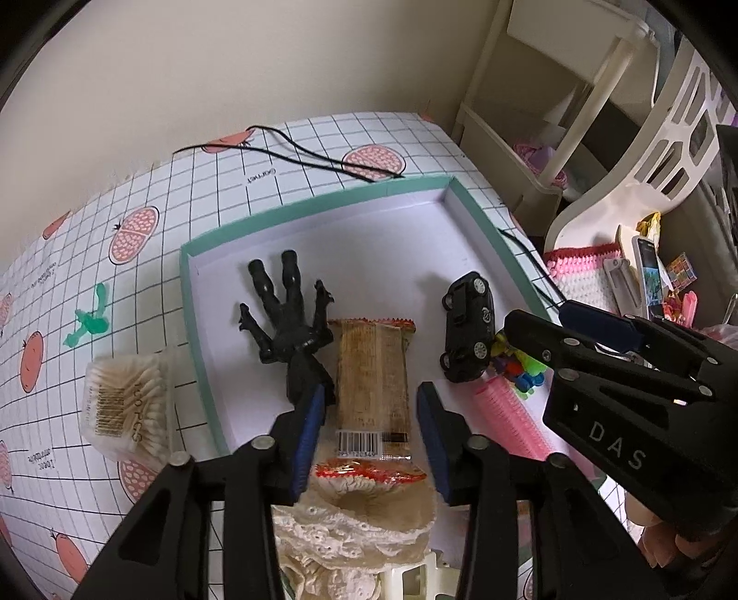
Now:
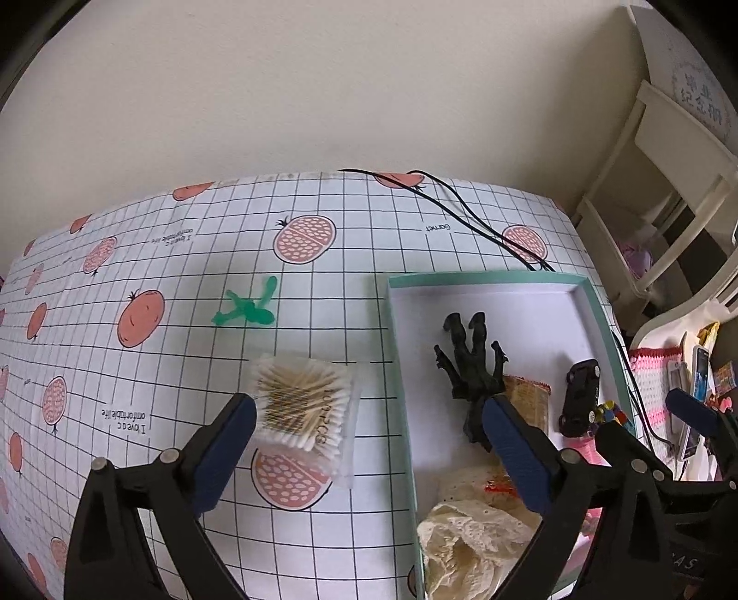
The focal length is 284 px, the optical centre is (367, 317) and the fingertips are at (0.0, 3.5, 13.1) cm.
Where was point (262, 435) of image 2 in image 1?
[99, 443]
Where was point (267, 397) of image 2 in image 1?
[97, 404]
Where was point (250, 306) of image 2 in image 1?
[89, 319]
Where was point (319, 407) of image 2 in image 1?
[133, 404]
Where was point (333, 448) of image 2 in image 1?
[155, 444]
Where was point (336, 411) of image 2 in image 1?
[152, 405]
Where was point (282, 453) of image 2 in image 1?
[130, 457]
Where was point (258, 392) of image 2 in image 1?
[90, 401]
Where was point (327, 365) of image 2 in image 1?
[140, 358]
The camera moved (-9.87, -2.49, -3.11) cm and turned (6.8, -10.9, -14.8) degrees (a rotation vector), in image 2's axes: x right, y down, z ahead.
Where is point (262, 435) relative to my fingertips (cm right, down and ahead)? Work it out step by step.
In image 1: (99, 443)
Lens distortion: too large to triangulate
Estimated depth: about 15.4 cm
Right of the camera: about -6.4 cm
Down from the camera: about 7.2 cm
Offset = (right, down, depth) - fingertips = (-6.4, 7.2, 15.4) - (0.0, 3.5, 13.1) = (-6.4, 3.7, 2.3) cm
Would closing now pinch that exact spot? no
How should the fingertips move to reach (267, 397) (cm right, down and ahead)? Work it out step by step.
In image 1: (97, 404)
Lens distortion: too large to triangulate
Estimated depth: about 17.1 cm
Right of the camera: about -6.5 cm
Down from the camera: about 5.1 cm
Offset = (right, down, depth) - fingertips = (-6.5, 5.1, 17.1) - (0.0, 3.5, 13.1) = (-6.5, 1.6, 4.0) cm
Would closing now pinch that exact spot? no
